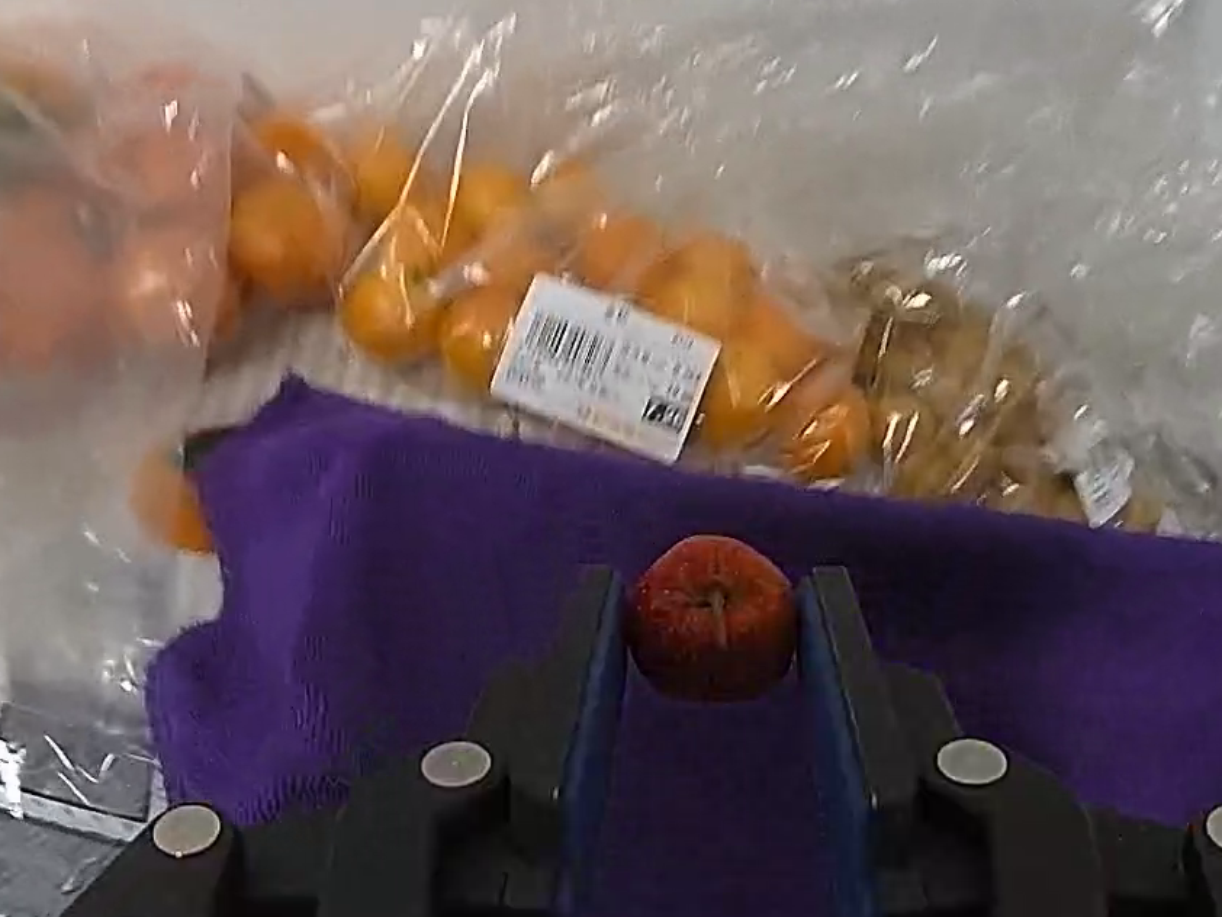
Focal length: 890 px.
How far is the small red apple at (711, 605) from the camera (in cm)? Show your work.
Physical span ~ 2.4 cm
Edges: (711, 536), (711, 701)
Span in pixels = 701 - 536 = 165 px
Distance = focal length * physical span / span in pixels = 890 * 2.4 / 165 = 12.9 cm
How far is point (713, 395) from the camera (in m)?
0.257
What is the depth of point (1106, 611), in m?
0.257
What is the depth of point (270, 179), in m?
0.246
